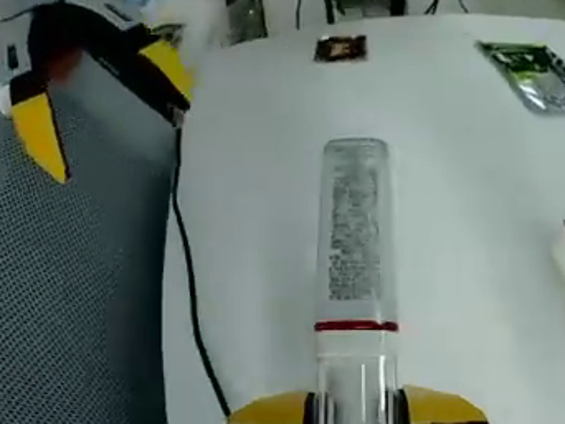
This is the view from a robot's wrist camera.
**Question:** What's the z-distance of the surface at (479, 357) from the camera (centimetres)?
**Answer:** That's 17.4 centimetres.

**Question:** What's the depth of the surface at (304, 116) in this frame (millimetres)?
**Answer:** The depth is 332 millimetres.

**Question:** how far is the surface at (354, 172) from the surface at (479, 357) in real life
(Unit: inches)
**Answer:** About 5.6 inches, straight-line.

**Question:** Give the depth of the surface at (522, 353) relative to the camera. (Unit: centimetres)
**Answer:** 16.5 centimetres.

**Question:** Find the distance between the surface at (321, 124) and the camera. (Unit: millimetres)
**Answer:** Its depth is about 320 millimetres.

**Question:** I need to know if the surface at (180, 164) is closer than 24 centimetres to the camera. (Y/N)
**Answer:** N

